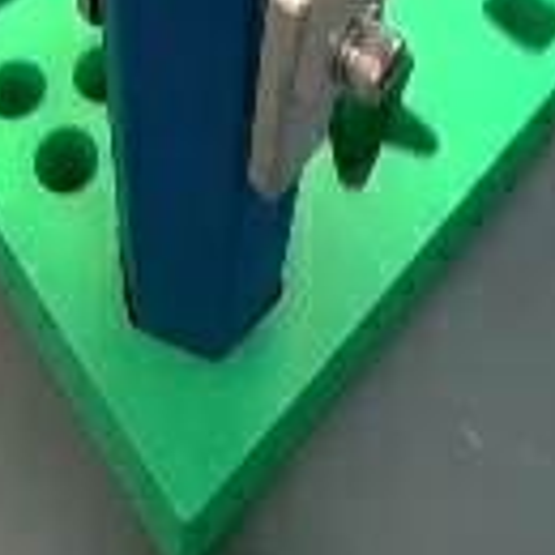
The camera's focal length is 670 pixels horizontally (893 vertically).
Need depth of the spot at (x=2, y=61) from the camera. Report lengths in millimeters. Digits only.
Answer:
228
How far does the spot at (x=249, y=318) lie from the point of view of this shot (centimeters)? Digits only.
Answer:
19.4
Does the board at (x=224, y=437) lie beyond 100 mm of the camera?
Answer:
Yes
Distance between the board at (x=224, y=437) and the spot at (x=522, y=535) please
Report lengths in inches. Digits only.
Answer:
4.6
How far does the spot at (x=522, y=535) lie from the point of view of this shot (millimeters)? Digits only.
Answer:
246
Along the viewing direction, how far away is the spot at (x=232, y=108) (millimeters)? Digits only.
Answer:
134
